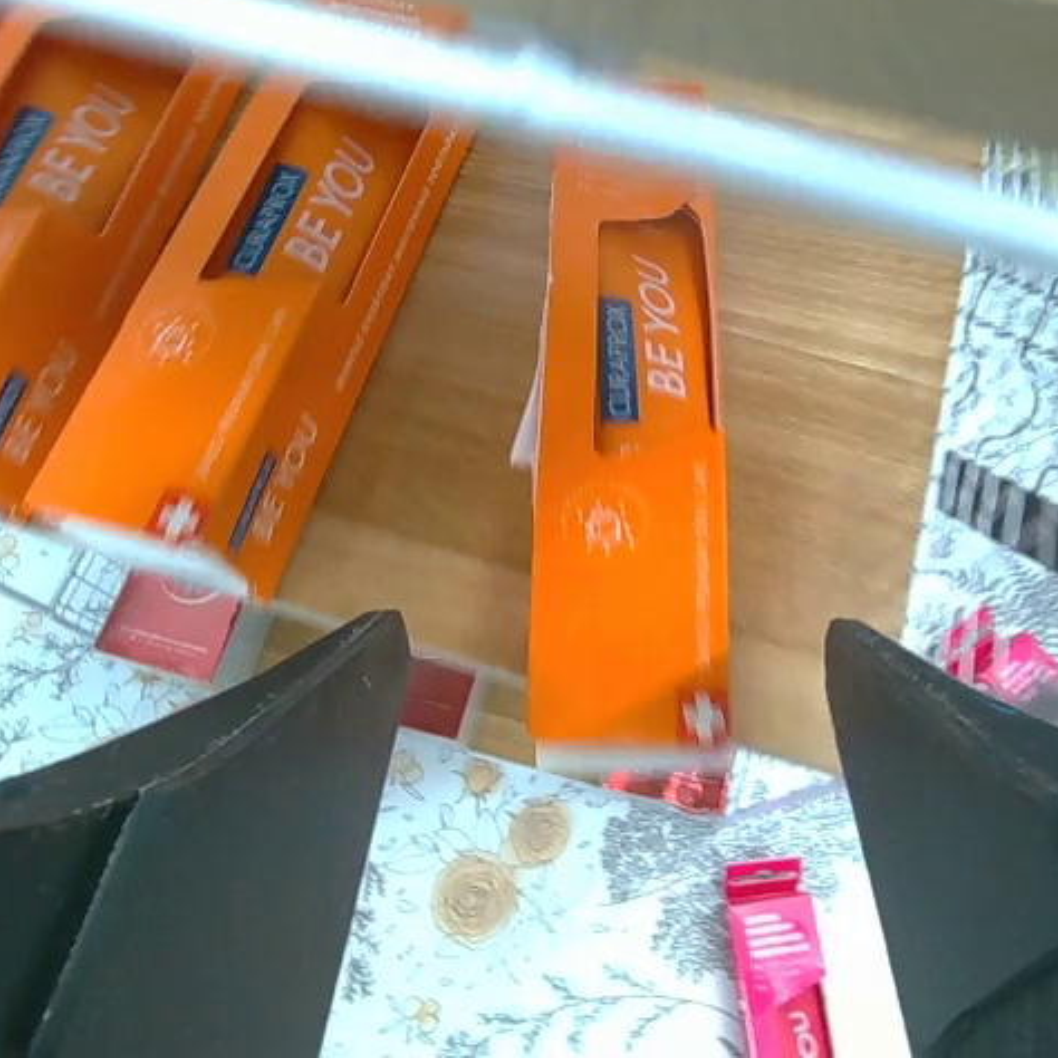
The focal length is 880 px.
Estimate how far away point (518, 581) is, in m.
0.192
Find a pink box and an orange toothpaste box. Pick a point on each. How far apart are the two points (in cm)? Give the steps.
Pink box: pixel (768, 907), depth ≈ 37.4 cm
Orange toothpaste box: pixel (626, 422), depth ≈ 17.2 cm
Difference in the image plane ≈ 19.3 cm
Depth difference = 37.4 − 17.2 = 20.2 cm
Distance = √(difference in the image plane² + depth difference²) = √(19.3² + 20.2²) = 27.9 cm
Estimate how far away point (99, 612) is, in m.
0.437
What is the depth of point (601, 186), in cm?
19.8
